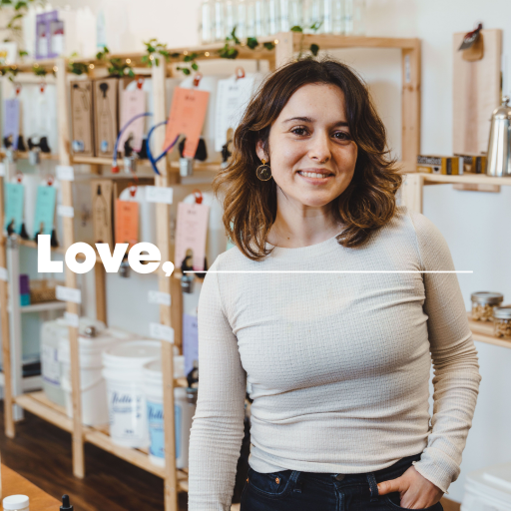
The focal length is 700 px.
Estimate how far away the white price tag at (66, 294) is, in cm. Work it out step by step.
Endpoints: (55, 292), (81, 296)
True size ≈ 11.1 cm
Size in pixels = sqrt((81 - 55)^2 + (296 - 292)^2) = 26 px
Depth = focal length * true size / size in pixels = 700 * 11.1 / 26 = 298.8 cm
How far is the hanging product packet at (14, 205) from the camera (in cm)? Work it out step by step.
Endpoints: (15, 183), (14, 232)
True size ≈ 23.2 cm
Size in pixels = sqrt((15 - 14)^2 + (232 - 183)^2) = 49 px
Depth = focal length * true size / size in pixels = 700 * 23.2 / 49 = 331.4 cm
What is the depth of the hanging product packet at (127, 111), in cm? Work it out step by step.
Endpoints: (139, 79), (136, 150)
True size ≈ 26.3 cm
Size in pixels = sqrt((139 - 136)^2 + (150 - 79)^2) = 71 px
Depth = focal length * true size / size in pixels = 700 * 26.3 / 71 = 259.3 cm
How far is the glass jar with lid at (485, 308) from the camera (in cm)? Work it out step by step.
Endpoints: (470, 298), (503, 298)
True size ≈ 9.1 cm
Size in pixels = 503 - 470 = 33 px
Depth = focal length * true size / size in pixels = 700 * 9.1 / 33 = 193.0 cm
